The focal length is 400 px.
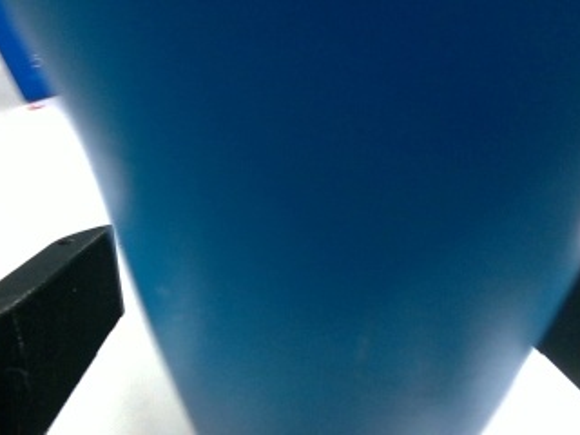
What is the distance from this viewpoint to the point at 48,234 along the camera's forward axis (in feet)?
0.672

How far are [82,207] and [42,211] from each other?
2.3 centimetres

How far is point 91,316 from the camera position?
82 millimetres

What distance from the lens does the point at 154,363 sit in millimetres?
154

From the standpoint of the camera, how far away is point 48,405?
0.068 meters

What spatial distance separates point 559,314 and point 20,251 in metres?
0.226

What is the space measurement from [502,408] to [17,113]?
36.2cm

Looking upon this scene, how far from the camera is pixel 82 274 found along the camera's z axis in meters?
0.079

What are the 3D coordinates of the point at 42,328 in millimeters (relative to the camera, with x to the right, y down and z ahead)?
(-43, 19, 66)

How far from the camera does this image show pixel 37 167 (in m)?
0.248

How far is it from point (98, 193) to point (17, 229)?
1.82 inches

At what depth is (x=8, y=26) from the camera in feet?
0.895

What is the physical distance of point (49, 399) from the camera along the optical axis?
0.224 feet

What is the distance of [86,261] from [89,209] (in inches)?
6.14

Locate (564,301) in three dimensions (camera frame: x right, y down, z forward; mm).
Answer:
(55, 17, 81)

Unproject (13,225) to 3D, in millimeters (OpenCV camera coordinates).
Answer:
(-153, 5, 210)

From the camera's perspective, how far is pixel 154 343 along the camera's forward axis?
0.161 metres
